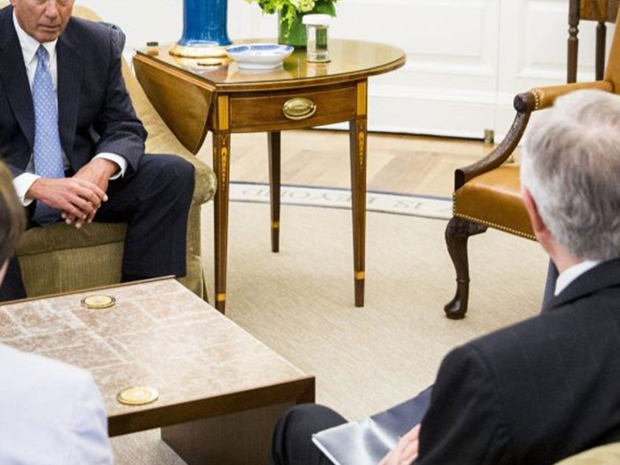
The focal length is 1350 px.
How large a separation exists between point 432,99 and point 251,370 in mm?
3858

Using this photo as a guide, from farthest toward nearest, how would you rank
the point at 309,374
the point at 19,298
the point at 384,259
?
the point at 384,259, the point at 19,298, the point at 309,374

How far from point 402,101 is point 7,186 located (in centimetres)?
506

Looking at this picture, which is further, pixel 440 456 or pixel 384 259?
pixel 384 259

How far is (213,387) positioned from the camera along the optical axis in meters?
2.64

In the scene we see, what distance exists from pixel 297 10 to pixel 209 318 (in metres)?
1.56

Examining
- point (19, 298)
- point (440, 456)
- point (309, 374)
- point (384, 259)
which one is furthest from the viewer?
point (384, 259)

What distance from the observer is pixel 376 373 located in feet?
12.1

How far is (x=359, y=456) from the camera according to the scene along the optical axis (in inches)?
79.9

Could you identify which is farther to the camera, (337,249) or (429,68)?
(429,68)

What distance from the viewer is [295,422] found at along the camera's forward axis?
214cm

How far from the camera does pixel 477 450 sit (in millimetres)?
1532

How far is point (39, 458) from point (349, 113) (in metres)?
2.69

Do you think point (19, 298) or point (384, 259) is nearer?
point (19, 298)

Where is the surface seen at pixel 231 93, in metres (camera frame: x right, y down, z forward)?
(-0.22, -0.39, 3.84)

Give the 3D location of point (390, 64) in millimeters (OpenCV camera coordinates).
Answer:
(247, -512, 4129)

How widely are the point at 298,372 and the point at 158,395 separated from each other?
0.95 feet

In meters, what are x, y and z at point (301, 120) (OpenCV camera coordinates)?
(-0.02, -0.33, 3.94)

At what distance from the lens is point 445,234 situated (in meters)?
4.24

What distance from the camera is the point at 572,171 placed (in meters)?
1.62

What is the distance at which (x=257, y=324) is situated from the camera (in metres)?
4.06

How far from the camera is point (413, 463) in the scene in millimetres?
1621

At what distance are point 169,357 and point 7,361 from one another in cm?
131
